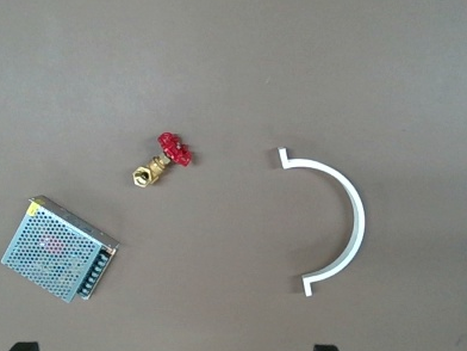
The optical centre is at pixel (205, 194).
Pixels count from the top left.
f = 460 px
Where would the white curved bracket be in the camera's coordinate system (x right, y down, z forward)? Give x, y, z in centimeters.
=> (10.8, -4.0, 58.6)
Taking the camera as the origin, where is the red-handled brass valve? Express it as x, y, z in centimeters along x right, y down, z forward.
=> (-3.7, -5.1, 57.5)
